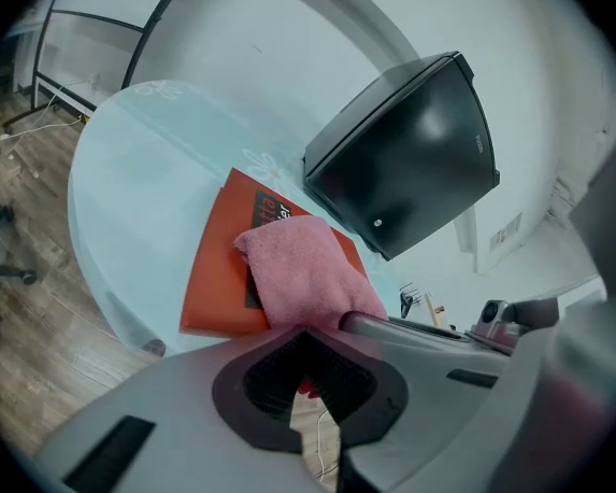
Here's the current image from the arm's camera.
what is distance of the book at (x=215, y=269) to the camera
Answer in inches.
4in
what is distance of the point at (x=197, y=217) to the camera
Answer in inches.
6in
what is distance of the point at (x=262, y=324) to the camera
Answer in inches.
4in
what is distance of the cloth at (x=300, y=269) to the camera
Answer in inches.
5in
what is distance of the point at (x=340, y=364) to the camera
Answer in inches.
3in
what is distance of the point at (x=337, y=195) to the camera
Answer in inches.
14in
